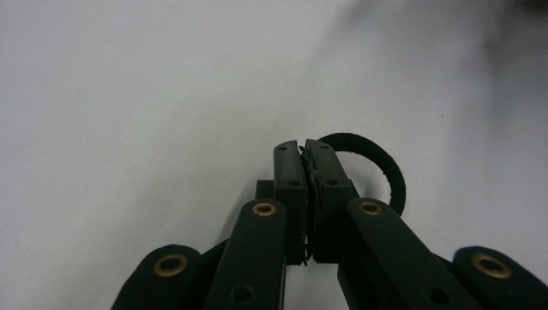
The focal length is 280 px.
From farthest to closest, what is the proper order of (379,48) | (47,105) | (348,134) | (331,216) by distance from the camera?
(379,48) → (47,105) → (348,134) → (331,216)

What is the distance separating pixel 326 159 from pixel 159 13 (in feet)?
0.529

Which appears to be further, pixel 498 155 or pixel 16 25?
pixel 16 25

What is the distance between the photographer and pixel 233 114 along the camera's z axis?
0.473ft

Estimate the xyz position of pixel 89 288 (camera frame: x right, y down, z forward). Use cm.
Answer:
(-6.9, 5.0, 10.4)

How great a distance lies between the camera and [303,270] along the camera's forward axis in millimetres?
109

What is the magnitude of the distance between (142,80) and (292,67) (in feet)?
0.275

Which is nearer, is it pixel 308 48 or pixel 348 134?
pixel 348 134

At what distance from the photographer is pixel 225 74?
0.517 ft

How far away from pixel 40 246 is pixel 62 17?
148mm

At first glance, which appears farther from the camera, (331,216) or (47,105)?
(47,105)

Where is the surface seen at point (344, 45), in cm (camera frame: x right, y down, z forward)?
(4.3, -6.7, 17.1)

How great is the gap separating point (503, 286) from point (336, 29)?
16.4cm

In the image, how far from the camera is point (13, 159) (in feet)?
0.422

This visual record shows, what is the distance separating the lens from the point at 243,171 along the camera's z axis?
129 mm

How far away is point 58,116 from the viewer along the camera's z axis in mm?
141

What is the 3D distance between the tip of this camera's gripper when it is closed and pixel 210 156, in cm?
4.4

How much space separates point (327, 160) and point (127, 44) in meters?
0.149

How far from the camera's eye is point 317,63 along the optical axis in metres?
0.163

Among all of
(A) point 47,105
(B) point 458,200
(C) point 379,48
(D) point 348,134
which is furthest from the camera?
(C) point 379,48

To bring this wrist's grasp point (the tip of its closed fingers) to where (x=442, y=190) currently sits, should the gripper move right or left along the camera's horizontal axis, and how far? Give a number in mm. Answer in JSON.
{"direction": "right", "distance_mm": 67}

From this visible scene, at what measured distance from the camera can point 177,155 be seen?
0.132 meters

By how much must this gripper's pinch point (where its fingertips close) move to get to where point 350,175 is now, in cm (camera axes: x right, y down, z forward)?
(2.6, 0.2, 1.5)

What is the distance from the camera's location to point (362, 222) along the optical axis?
2.65 inches

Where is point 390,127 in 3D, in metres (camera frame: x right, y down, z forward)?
(0.059, -0.014, 0.143)

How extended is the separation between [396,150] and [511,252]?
0.061 metres

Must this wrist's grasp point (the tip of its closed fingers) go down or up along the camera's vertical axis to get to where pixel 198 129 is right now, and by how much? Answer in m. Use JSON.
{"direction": "up", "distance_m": 0.020}
